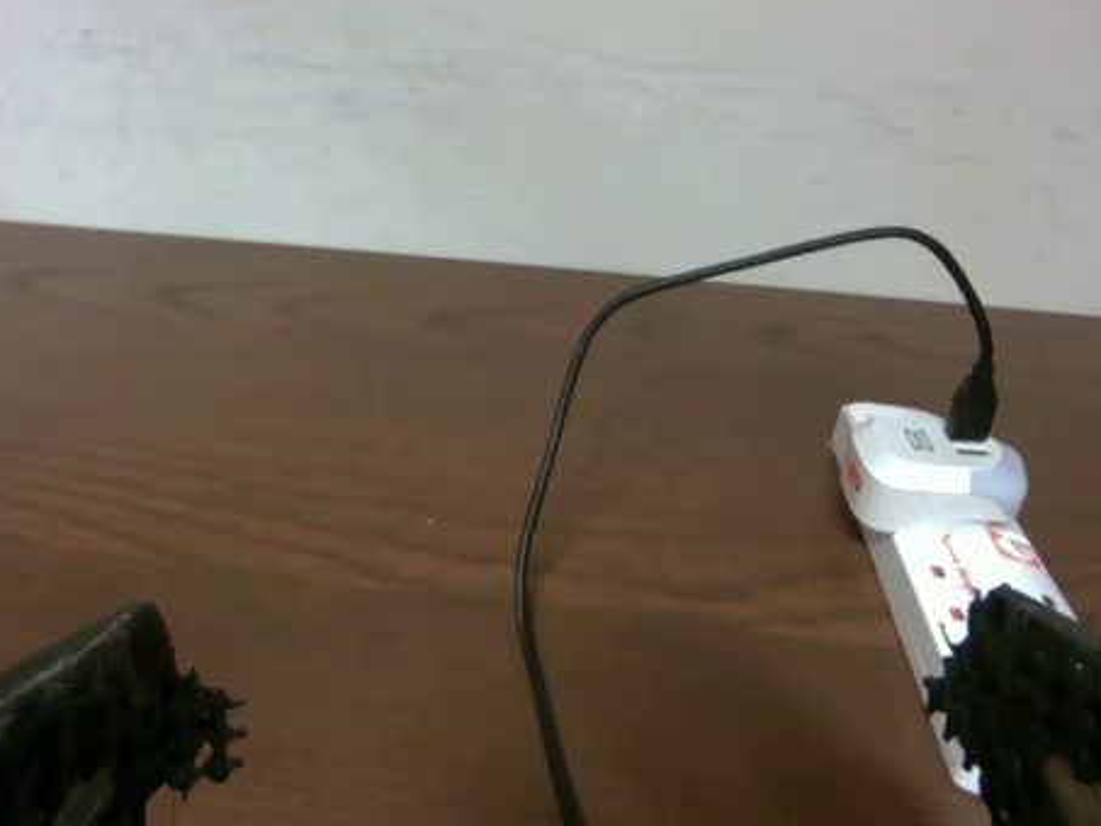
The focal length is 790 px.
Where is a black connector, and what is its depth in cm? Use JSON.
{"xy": [970, 416], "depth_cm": 33.3}
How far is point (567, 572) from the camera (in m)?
0.337
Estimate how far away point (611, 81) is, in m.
0.549
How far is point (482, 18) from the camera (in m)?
0.537
